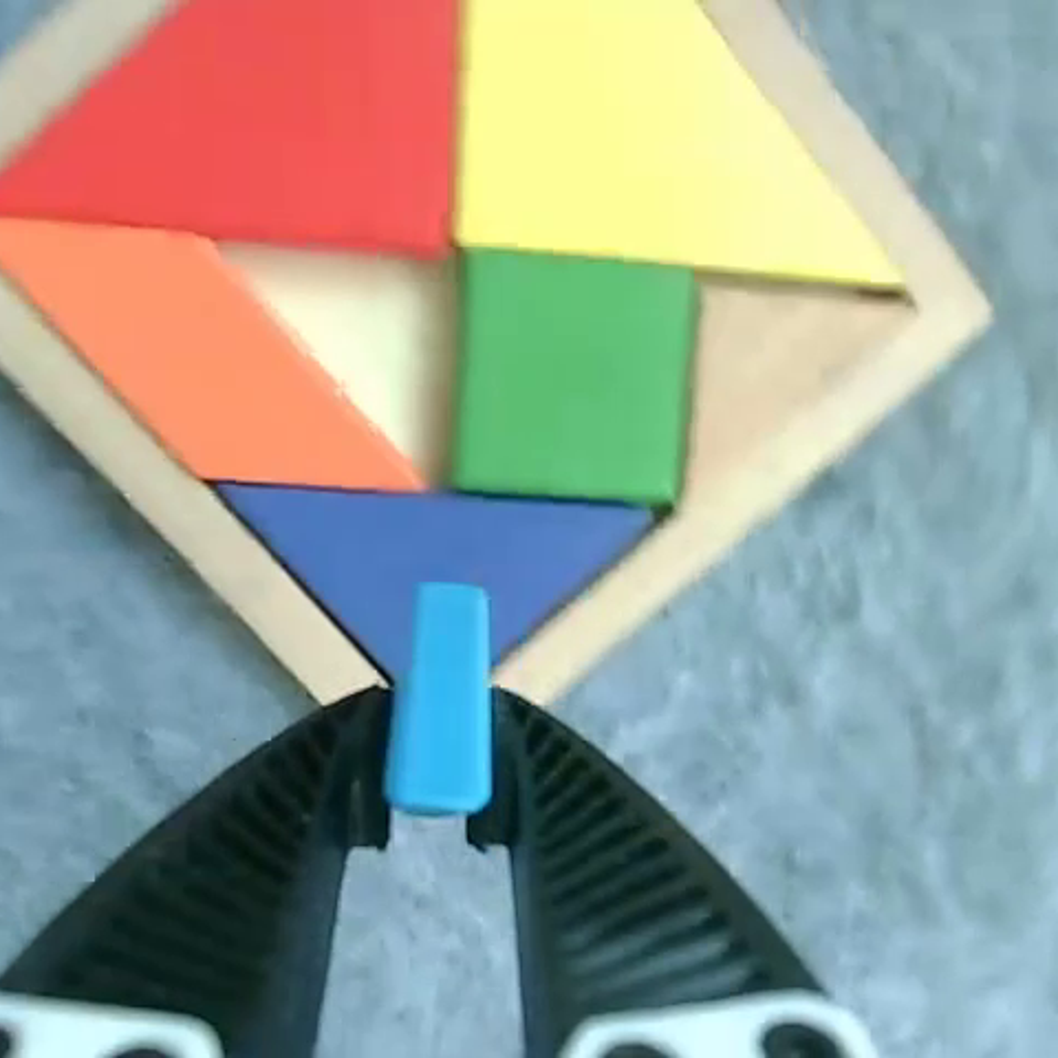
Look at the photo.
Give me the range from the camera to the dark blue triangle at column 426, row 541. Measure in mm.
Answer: 153
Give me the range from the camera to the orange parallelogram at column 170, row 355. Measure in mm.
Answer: 145
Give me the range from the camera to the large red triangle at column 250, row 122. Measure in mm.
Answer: 140
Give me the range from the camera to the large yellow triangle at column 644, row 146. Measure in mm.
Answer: 144
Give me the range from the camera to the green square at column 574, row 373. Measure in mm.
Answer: 149
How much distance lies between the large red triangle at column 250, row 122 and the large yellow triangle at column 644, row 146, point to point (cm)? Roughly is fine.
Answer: 6
